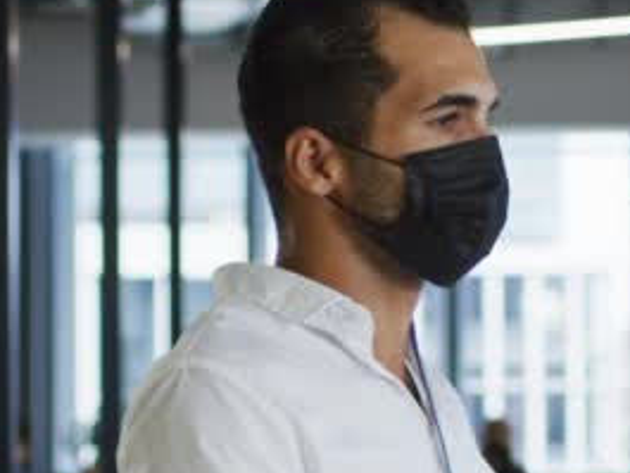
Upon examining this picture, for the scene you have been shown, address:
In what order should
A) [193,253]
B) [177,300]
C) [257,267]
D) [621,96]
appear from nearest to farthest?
[257,267] < [177,300] < [621,96] < [193,253]

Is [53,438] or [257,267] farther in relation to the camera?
[53,438]

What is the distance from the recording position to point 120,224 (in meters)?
6.28

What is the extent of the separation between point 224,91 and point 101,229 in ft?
19.2

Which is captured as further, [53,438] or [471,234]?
[53,438]

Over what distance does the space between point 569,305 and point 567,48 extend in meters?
2.59

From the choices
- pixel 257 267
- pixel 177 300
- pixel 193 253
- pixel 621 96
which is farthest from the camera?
pixel 193 253

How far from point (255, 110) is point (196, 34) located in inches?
361

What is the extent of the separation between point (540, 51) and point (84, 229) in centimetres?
399

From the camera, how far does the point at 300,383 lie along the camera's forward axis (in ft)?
4.18

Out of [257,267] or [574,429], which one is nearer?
[257,267]

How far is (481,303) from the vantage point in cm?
1378

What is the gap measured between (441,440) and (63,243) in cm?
1268

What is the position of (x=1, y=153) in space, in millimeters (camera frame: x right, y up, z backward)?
(-812, 215, -4789)

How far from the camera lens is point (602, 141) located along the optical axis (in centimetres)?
1369

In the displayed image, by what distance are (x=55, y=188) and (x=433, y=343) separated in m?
3.08

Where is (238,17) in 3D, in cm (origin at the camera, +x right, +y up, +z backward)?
(-41, 119, -1006)

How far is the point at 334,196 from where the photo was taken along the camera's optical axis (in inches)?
56.3

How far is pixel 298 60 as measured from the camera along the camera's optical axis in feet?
4.64

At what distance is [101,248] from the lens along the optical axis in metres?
6.25

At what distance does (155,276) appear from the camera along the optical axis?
14.3 meters

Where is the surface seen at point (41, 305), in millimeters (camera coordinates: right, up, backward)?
(-2029, -513, -13712)

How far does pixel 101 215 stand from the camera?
20.5ft
